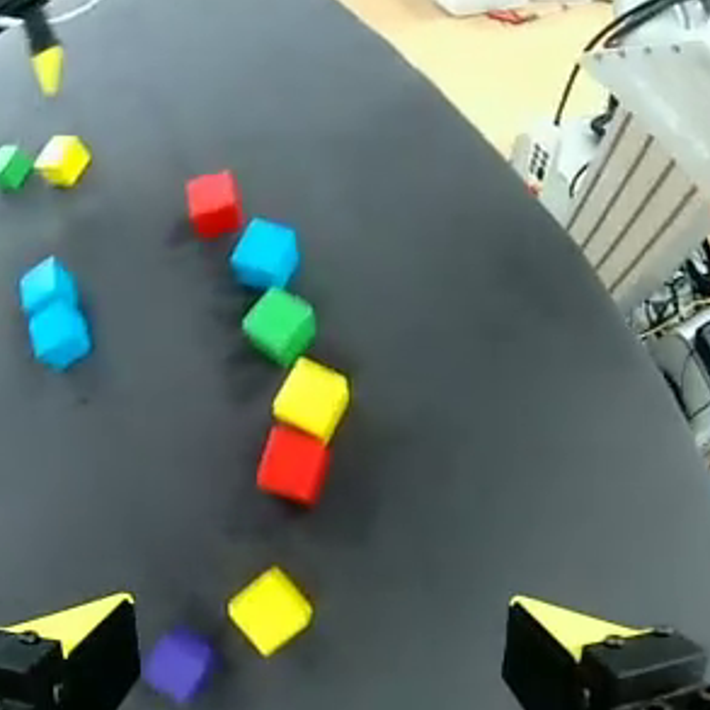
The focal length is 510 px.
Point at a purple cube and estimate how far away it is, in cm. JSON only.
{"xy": [180, 662], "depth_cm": 24.8}
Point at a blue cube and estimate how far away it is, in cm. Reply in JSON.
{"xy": [265, 260], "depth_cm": 29.9}
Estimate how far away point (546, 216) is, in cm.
31.9
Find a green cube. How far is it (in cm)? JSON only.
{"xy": [282, 321], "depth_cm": 28.8}
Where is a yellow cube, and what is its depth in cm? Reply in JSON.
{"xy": [272, 611], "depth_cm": 25.1}
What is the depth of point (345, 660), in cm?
26.7
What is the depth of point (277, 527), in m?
0.29
